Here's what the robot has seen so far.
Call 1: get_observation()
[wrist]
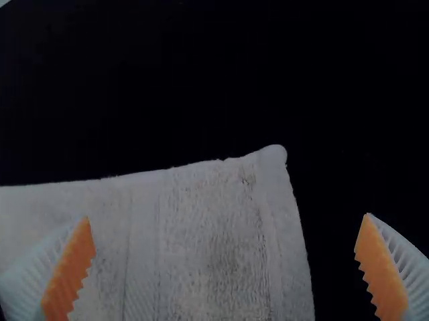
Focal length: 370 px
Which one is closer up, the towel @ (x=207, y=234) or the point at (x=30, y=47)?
the towel @ (x=207, y=234)
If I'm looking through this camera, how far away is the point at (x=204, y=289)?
156 millimetres
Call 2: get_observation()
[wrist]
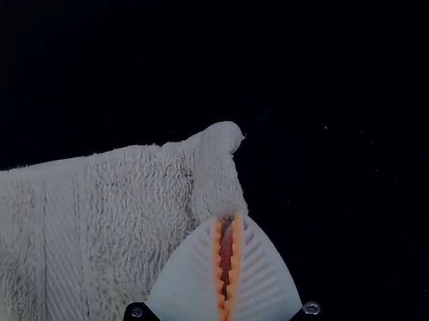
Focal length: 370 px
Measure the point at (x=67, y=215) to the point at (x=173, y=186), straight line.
43 millimetres
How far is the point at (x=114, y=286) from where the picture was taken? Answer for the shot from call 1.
168 millimetres
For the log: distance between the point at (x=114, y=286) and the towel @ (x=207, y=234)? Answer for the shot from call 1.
55 millimetres
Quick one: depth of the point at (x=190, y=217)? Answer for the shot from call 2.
126 millimetres
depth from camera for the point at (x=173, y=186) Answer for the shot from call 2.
128 millimetres
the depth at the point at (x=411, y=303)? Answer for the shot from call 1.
82 millimetres
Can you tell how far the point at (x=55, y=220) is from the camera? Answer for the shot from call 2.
127 millimetres
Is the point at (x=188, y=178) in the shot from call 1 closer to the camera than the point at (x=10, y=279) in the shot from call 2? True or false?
false
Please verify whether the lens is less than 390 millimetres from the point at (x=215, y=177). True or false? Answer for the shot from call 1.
true
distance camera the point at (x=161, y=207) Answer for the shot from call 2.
126 millimetres
